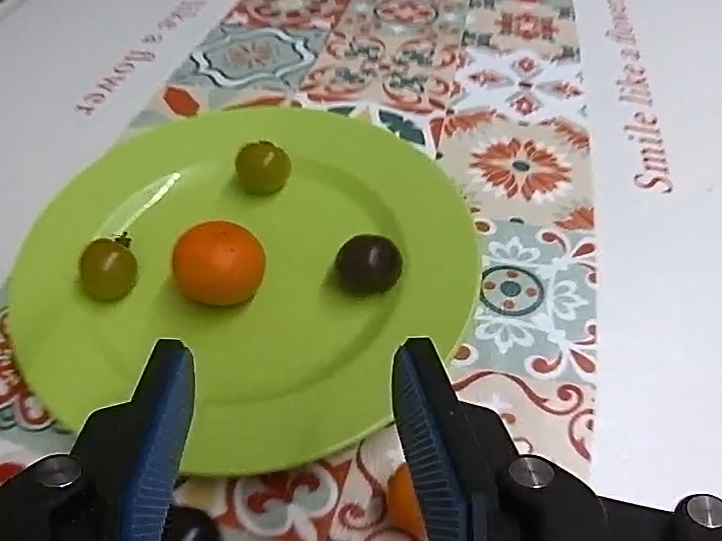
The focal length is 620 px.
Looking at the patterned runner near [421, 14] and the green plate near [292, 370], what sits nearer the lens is the green plate.
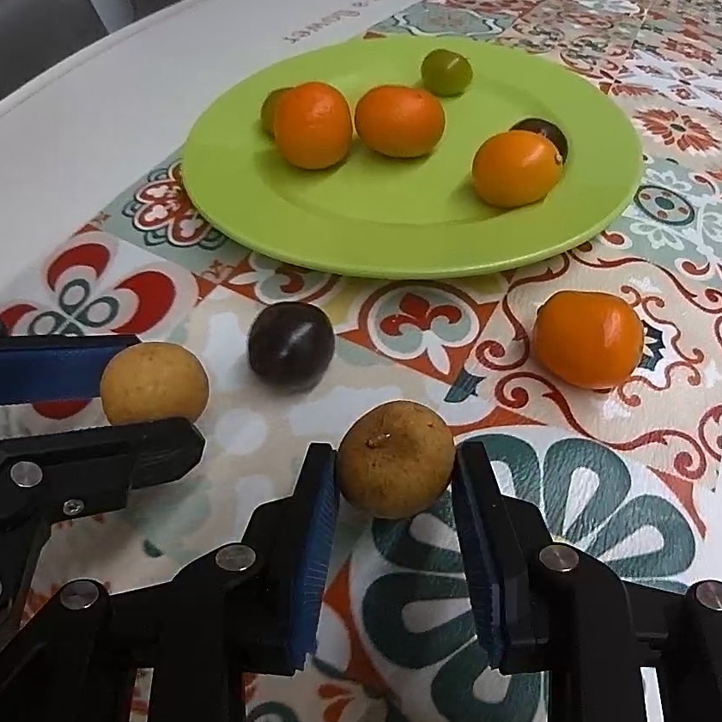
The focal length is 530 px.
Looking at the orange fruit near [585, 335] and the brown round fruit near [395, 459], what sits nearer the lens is the brown round fruit.
